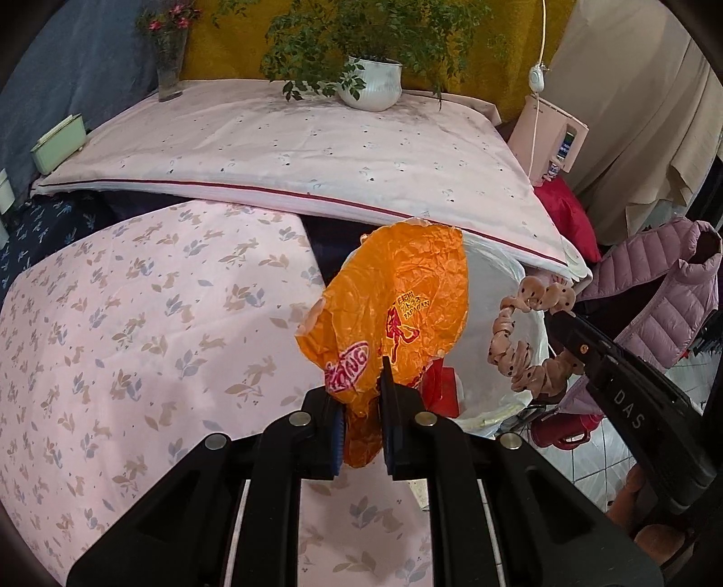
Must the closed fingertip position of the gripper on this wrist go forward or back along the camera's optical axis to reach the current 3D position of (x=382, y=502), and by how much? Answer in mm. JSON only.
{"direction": "forward", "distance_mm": 47}

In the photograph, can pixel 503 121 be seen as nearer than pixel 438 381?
No

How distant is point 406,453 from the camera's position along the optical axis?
0.067 metres

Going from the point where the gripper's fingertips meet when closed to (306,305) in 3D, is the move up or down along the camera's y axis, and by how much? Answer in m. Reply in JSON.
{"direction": "up", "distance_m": 0.023}

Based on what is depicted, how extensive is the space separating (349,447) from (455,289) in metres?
0.099

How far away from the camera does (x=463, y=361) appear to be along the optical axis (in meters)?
0.433

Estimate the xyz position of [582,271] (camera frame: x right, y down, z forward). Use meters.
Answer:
(0.538, -0.054, 0.523)

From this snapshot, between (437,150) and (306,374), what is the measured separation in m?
0.481

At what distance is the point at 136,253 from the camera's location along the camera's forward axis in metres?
0.282

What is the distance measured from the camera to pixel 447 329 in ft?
0.472

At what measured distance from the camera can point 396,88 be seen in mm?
542

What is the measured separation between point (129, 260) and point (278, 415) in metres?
0.289

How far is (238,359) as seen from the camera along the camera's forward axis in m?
0.233

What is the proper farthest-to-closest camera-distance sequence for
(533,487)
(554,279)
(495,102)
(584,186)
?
(584,186), (495,102), (554,279), (533,487)

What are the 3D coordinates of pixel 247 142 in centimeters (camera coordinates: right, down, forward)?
(-20.5, -27.1, 41.5)

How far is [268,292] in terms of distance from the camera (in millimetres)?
279

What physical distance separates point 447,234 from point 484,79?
0.845 m

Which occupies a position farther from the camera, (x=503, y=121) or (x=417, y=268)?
(x=503, y=121)

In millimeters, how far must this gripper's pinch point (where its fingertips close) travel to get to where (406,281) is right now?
47

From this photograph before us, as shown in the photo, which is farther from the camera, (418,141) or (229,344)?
(418,141)

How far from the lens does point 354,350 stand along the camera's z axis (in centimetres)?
8.6

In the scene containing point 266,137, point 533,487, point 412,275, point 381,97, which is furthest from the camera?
point 381,97

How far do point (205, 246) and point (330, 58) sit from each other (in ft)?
1.761

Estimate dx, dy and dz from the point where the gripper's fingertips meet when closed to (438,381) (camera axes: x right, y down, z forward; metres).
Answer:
(0.097, 0.078, 0.205)

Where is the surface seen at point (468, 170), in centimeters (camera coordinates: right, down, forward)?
(20.2, -23.2, 46.5)

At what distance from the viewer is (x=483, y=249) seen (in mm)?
349

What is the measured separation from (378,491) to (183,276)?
30.0cm
